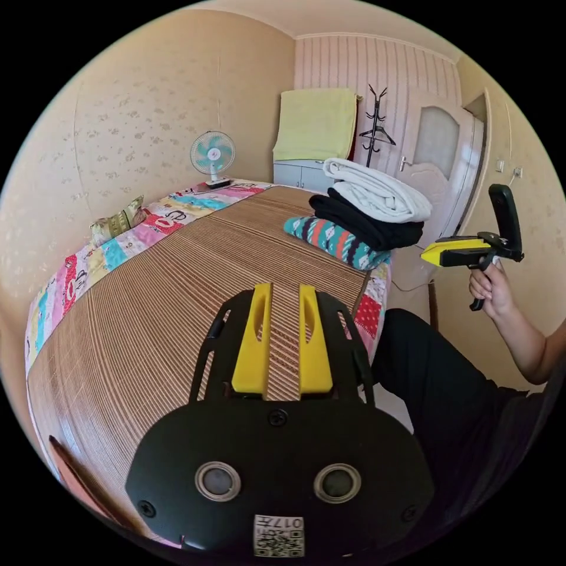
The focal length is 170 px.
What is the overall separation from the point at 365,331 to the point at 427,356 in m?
0.202

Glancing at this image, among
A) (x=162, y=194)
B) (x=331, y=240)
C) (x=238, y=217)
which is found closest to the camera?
(x=331, y=240)

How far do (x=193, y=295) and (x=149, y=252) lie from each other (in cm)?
45.3

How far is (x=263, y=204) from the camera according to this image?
938 mm

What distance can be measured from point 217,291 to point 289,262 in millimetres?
254

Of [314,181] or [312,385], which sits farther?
[314,181]

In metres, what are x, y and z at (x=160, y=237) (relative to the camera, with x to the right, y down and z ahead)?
(-0.660, -0.271, 0.713)

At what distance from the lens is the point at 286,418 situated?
46mm

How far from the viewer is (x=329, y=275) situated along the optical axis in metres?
0.527

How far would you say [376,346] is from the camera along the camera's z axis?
40.1cm

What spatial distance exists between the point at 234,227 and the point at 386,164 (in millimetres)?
2259

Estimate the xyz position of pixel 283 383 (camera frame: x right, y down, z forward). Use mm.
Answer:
(-2, 190, 303)

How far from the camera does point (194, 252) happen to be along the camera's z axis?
0.608m

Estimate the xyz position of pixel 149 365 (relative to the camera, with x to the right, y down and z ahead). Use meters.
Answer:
(-0.335, 0.188, 0.303)

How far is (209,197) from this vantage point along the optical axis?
3.553 feet

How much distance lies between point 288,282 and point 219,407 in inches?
17.89

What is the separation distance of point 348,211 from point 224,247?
19.13 inches

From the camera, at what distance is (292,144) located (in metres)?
1.639

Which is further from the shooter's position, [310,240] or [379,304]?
[310,240]

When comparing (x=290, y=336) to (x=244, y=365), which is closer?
(x=244, y=365)

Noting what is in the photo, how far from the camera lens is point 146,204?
1.052 meters

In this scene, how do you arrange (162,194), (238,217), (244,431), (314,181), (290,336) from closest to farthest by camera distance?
(244,431), (290,336), (238,217), (162,194), (314,181)

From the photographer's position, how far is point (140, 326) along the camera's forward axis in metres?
0.371
